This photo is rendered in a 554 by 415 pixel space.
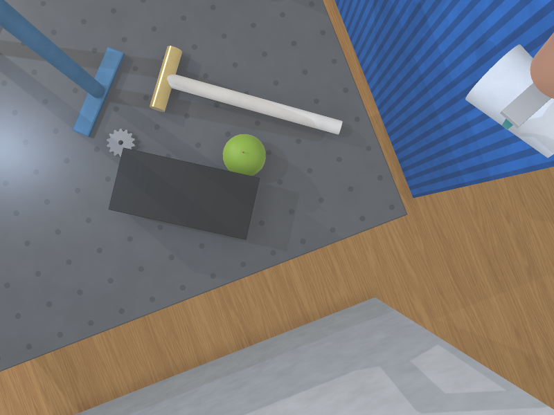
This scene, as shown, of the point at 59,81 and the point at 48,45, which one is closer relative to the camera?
the point at 48,45

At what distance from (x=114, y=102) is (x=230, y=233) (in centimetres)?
32.4

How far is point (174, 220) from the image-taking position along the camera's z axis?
28.58 inches

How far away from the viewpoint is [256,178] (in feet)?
2.401

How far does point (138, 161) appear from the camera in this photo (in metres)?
0.730

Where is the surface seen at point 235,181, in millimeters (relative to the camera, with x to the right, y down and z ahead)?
(-66, -41, 731)

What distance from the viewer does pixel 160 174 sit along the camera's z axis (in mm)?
729

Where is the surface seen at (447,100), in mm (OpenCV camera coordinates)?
(392, -246, 1058)

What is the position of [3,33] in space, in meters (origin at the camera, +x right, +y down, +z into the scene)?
(-0.484, -0.309, 0.817)

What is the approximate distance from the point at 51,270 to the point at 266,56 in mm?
532

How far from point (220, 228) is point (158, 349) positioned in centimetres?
93.7

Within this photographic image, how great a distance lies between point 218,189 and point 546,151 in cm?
45.0

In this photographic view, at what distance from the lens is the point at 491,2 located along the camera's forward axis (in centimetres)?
78.1

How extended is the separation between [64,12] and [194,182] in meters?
0.406

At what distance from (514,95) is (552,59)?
90 mm

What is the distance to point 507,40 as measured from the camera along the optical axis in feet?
2.550

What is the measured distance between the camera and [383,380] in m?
0.845

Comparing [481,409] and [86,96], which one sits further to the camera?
[86,96]

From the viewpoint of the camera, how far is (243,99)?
0.793m

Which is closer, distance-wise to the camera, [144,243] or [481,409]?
[481,409]

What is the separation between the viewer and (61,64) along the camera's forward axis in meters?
0.647
